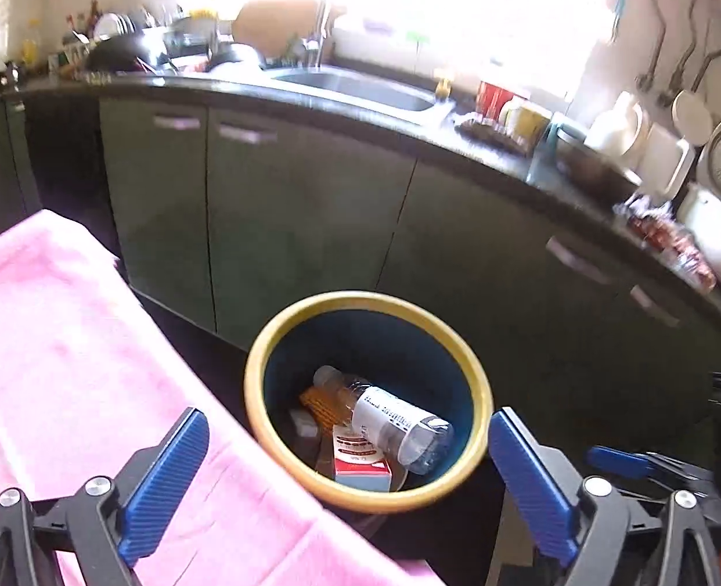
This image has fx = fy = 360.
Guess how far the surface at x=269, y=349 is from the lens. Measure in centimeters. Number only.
31.0
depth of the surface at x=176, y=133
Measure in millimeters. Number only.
622
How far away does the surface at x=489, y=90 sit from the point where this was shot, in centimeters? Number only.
70.9
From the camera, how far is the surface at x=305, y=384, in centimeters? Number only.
40.3
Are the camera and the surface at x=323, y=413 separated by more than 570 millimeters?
Nope.
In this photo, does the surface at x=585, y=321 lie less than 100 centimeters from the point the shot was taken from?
Yep.
